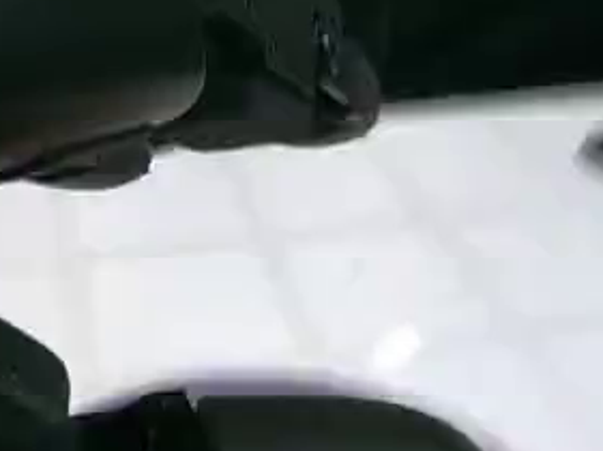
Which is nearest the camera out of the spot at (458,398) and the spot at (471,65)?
spot at (458,398)
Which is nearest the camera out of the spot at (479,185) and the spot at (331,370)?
spot at (331,370)
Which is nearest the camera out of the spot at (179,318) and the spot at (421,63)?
spot at (179,318)
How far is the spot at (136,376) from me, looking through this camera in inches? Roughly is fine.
13
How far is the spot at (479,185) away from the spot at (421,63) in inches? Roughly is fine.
12
